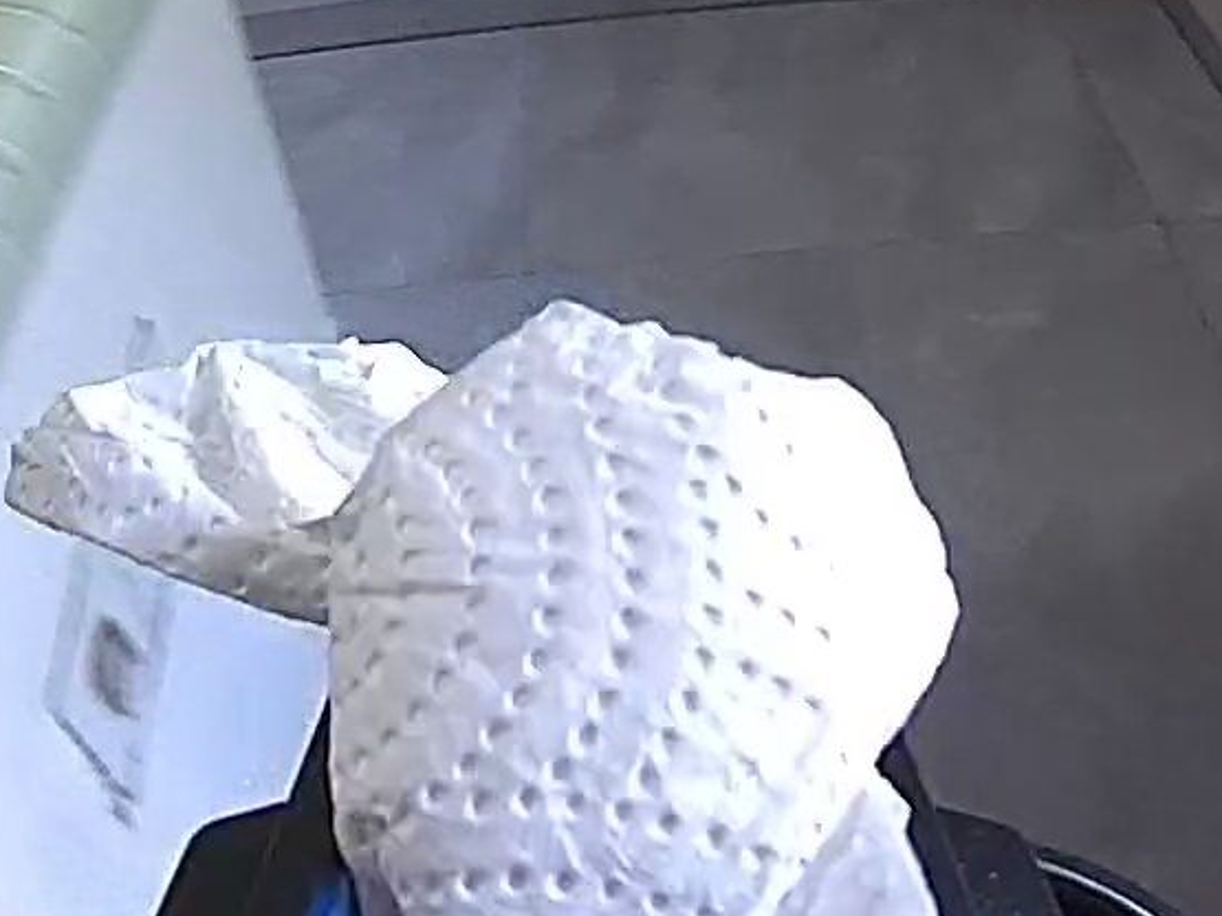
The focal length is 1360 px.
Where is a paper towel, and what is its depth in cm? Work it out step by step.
Location: (626, 586)
Edges: (340, 840), (919, 500)
Span in the image = √((919 - 340)² + (840 - 500)²) = 671 px
Real span ≈ 4.9 cm
Distance from the camera = focal length × real span / span in the image = 1360 × 4.9 / 671 = 9.9 cm
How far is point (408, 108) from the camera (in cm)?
184.1
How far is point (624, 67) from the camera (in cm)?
185.7
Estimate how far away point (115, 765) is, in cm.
45.9
